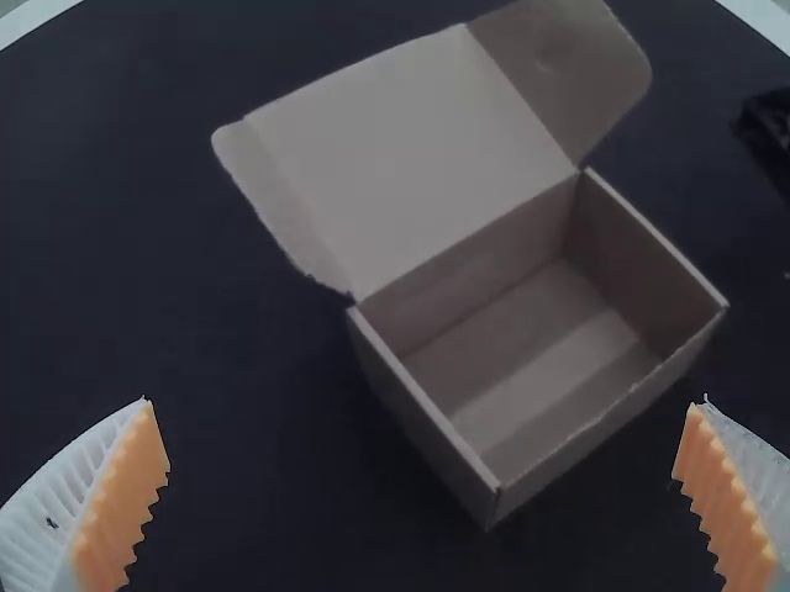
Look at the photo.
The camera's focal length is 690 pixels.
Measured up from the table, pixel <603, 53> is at 159 millimeters.
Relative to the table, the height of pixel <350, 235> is 102 millimeters.
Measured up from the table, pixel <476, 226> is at 89 millimeters.
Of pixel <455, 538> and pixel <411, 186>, pixel <455, 538> is lower.
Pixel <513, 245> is 52 millimeters above the table.
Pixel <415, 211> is 99 millimeters above the table.
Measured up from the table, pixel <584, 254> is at 22 millimeters.
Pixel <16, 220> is 0 millimeters above the table.
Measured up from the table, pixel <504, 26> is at 144 millimeters.
